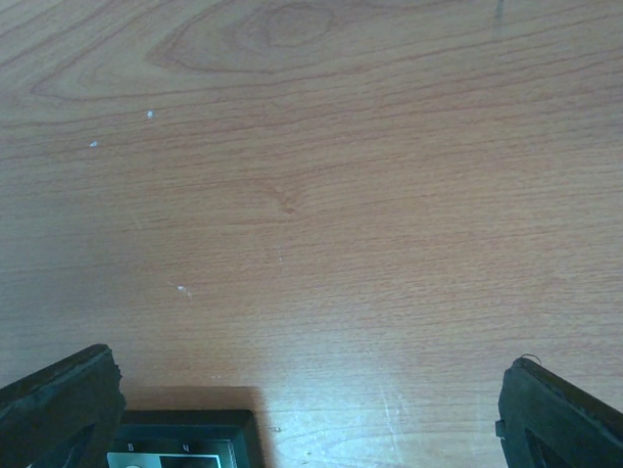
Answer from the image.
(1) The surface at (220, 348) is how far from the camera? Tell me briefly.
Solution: Around 7.7 in.
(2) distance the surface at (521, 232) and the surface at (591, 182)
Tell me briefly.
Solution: Looks like 1.2 in.
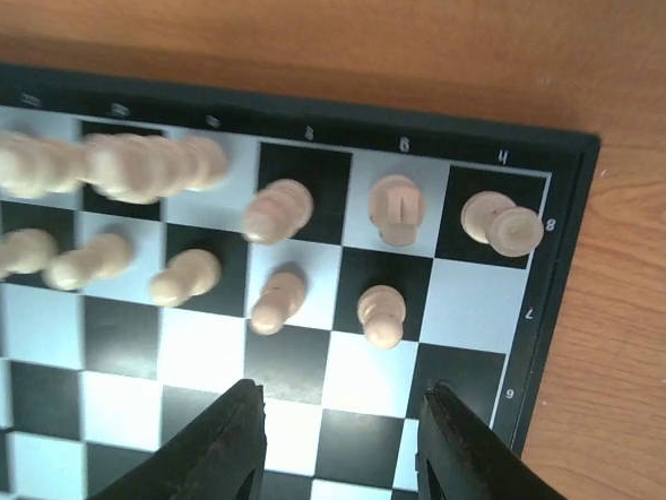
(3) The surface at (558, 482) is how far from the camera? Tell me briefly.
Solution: Around 7.3 in.
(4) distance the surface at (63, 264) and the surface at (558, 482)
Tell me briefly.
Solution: Looks like 8.2 in.
